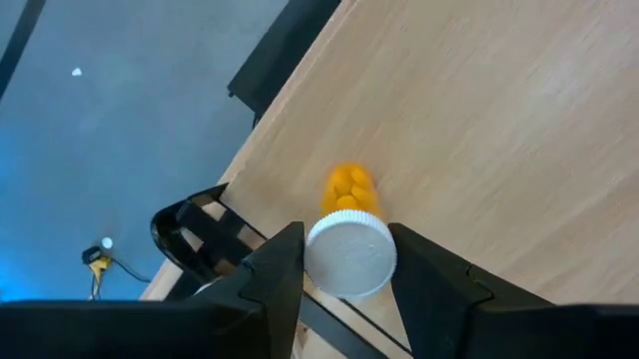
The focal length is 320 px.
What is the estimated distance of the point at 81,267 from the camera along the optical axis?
1440 millimetres

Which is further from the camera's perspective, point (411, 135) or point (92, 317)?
point (411, 135)

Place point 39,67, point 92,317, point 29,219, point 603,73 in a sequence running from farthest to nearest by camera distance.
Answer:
1. point 29,219
2. point 39,67
3. point 603,73
4. point 92,317

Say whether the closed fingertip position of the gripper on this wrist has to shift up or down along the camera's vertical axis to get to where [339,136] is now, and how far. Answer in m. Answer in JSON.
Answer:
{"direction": "up", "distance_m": 0.040}

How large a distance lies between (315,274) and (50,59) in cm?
174.6

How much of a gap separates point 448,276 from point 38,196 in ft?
6.204

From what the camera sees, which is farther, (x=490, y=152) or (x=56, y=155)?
(x=56, y=155)

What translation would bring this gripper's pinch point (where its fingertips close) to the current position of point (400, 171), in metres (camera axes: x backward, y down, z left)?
(-0.036, -0.024, -0.026)

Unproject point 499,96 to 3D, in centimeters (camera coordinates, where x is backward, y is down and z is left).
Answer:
(-13.4, -3.6, -7.4)

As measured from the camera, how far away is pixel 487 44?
132 mm

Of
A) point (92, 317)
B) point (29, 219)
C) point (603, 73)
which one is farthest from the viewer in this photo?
point (29, 219)

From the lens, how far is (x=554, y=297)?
144 millimetres

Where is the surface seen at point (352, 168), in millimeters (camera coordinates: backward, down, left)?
(-147, -6, -14)

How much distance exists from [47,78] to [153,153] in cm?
56.6

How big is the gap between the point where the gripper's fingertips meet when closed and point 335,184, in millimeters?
41

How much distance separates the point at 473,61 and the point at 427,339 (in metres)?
0.112

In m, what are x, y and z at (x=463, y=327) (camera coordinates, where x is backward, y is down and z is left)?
(-0.062, 0.028, -0.027)

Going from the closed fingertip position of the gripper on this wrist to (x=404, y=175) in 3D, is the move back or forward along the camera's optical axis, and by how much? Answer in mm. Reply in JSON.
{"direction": "forward", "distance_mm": 36}

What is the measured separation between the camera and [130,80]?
4.169 ft

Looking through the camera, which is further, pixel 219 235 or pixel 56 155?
pixel 56 155

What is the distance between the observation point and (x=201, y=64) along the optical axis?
47.34 inches

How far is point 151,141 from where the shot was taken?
129.7cm

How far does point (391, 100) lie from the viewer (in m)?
0.142

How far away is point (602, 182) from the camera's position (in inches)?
5.20

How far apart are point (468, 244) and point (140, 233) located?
1.506 m

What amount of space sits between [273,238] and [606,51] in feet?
0.479

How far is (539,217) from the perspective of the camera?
139mm
